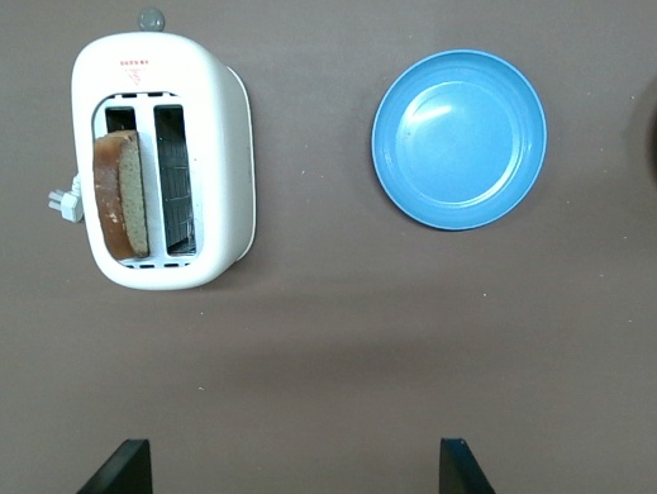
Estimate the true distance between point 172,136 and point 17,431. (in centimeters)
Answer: I'd say 47.4 cm.
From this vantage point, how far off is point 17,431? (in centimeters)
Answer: That's 63.5 cm.
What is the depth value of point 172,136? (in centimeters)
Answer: Roughly 45.3 cm.
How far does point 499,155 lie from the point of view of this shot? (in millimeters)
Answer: Around 574 mm.
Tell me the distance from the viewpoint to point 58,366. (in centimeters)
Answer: The depth is 62.1 cm.
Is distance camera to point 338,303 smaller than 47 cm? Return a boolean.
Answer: False
